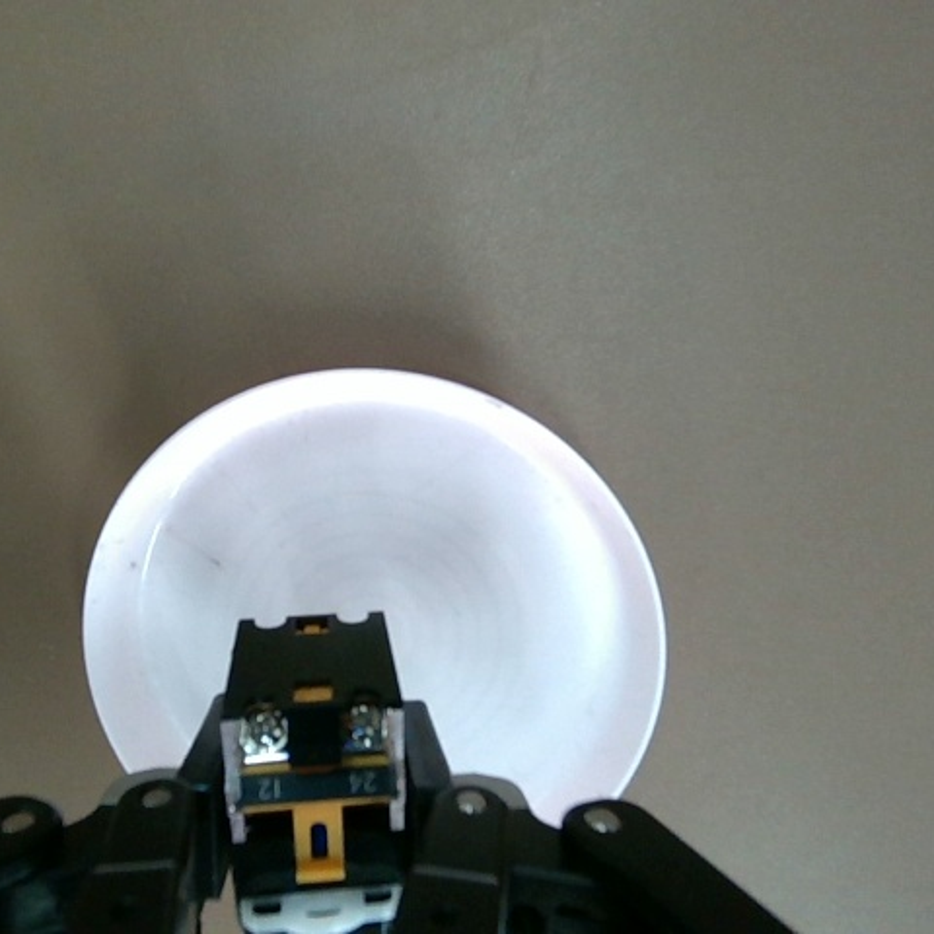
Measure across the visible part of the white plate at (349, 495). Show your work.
Physical size ≈ 17.8 cm
Edge pixels: (95, 549), (663, 620)
Apparent size = √((663 - 95)² + (620 - 549)²) = 572 px
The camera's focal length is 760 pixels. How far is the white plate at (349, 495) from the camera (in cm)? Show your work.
Depth = focal length · physical size / apparent size = 760 · 17.8 / 572 = 23.7 cm
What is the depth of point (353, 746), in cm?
12.9
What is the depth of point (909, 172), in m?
0.21
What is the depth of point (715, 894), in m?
0.10
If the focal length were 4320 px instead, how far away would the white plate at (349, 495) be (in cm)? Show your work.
Depth = focal length · physical size / apparent size = 4320 · 17.8 / 572 = 134.4 cm
